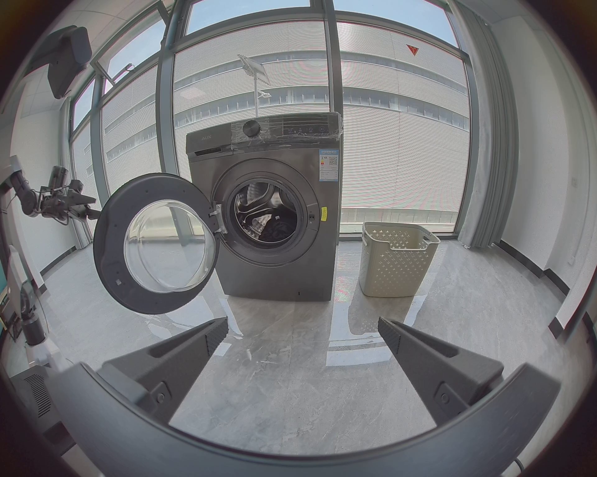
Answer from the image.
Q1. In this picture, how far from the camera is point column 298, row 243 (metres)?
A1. 0.66 metres, roughly.

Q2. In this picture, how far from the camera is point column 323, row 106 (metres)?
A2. 1.01 metres, roughly.

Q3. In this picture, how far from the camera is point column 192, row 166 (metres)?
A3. 0.54 metres, roughly.

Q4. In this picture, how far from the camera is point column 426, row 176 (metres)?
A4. 1.17 metres, roughly.

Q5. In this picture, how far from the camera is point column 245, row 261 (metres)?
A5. 0.72 metres, roughly.

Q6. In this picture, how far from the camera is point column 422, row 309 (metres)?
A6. 0.68 metres, roughly.

